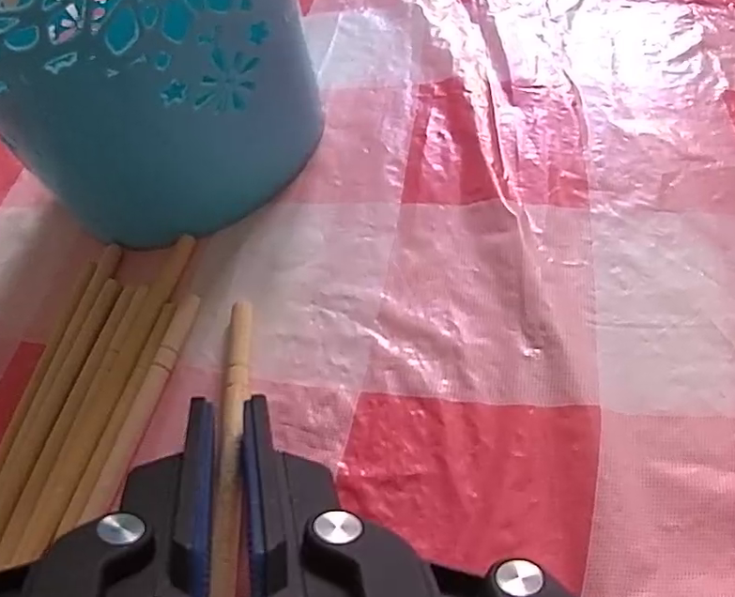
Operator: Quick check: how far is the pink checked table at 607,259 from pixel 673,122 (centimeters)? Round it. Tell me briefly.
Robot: A string stretched from the pink checked table at 607,259 to pixel 673,122 would measure 6cm.
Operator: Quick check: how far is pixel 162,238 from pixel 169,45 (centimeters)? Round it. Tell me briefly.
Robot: A string stretched from pixel 162,238 to pixel 169,45 would measure 7cm.
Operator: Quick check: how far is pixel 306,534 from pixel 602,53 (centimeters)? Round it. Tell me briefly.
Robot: A string stretched from pixel 306,534 to pixel 602,53 would measure 18cm.
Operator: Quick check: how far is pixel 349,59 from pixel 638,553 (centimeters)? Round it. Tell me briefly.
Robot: A string stretched from pixel 349,59 to pixel 638,553 would measure 19cm.
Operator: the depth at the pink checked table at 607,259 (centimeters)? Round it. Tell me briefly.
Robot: The pink checked table at 607,259 sits 14cm from the camera.
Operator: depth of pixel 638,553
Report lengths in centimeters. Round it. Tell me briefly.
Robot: The distance from the camera to pixel 638,553 is 10cm.
